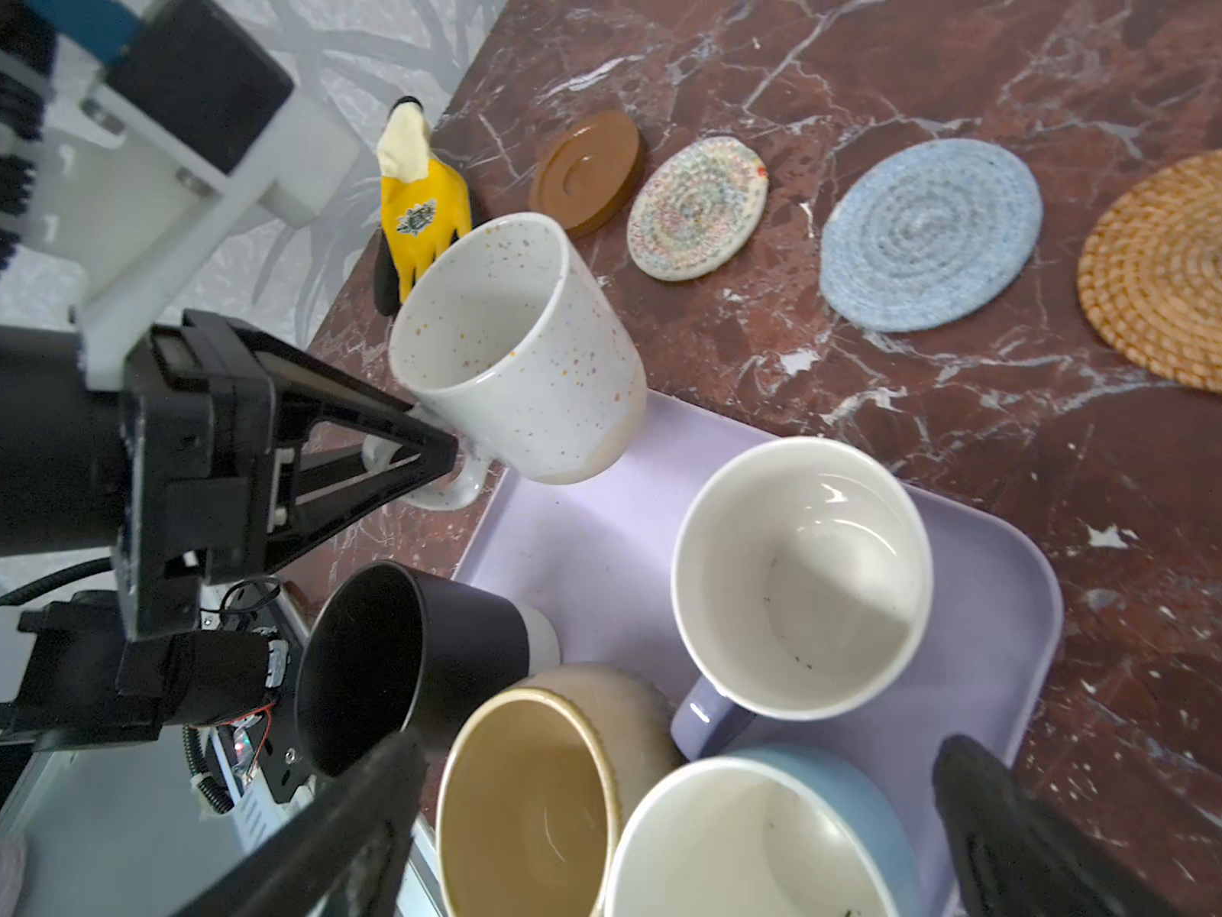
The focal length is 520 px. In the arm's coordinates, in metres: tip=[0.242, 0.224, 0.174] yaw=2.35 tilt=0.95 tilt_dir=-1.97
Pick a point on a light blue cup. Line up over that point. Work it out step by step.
Light blue cup: at (763, 832)
Going straight down, the gripper lands at: (784, 728)
Gap right in the image ≈ -0.036 m
Gap up in the image ≈ -0.043 m
Image right, in the arm's axes = (cos(yaw), sin(yaw)) = (cos(2.35), sin(2.35)) = (-0.703, 0.711)
Image up, in the arm's axes = (-sin(yaw), cos(yaw)) = (-0.711, -0.703)
Move = gap right × image right + gap up × image up = -0.036 × (-0.703, 0.711) + (-0.043) × (-0.711, -0.703) = (0.056, 0.005) m
Target = tip + move = (0.242, 0.224) + (0.056, 0.005) = (0.298, 0.229) m
Distance to move = √(0.056² + 0.005²) = 0.056 m
Already lined up (within 0.02 m)? 0.056 ≥ 0.02, so no
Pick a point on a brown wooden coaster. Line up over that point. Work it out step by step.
Brown wooden coaster: at (590, 170)
Going straight down, the gripper lands at: (784, 728)
Gap right in the image ≈ -0.149 m
Gap up in the image ≈ 0.379 m
Image right, in the arm's axes = (cos(yaw), sin(yaw)) = (cos(2.35), sin(2.35)) = (-0.703, 0.711)
Image up, in the arm's axes = (-sin(yaw), cos(yaw)) = (-0.711, -0.703)
Move = gap right × image right + gap up × image up = -0.149 × (-0.703, 0.711) + 0.379 × (-0.711, -0.703) = (-0.165, -0.372) m
Target = tip + move = (0.242, 0.224) + (-0.165, -0.372) = (0.077, -0.148) m
Distance to move = √((-0.165)² + (-0.372)²) = 0.407 m
Already lined up (within 0.02 m)? 0.407 ≥ 0.02, so no
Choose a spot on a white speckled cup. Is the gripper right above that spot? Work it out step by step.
White speckled cup: at (514, 354)
Going straight down, the gripper lands at: (784, 728)
Gap right in the image ≈ -0.076 m
Gap up in the image ≈ 0.119 m
Image right, in the arm's axes = (cos(yaw), sin(yaw)) = (cos(2.35), sin(2.35)) = (-0.703, 0.711)
Image up, in the arm's axes = (-sin(yaw), cos(yaw)) = (-0.711, -0.703)
Move = gap right × image right + gap up × image up = -0.076 × (-0.703, 0.711) + 0.119 × (-0.711, -0.703) = (-0.031, -0.138) m
Target = tip + move = (0.242, 0.224) + (-0.031, -0.138) = (0.211, 0.086) m
Distance to move = √((-0.031)² + (-0.138)²) = 0.141 m
Lined up (within 0.02 m)? 0.141 ≥ 0.02, so no
